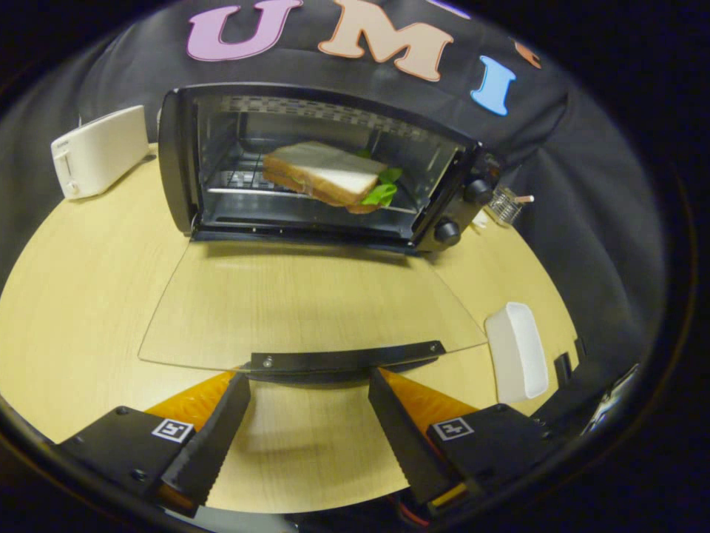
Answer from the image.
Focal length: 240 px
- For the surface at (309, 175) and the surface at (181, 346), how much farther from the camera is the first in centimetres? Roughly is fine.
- 7cm
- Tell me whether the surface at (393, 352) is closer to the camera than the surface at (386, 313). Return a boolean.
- true
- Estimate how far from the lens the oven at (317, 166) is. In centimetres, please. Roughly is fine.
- 22cm
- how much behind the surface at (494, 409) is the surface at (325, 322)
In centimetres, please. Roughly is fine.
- 14cm
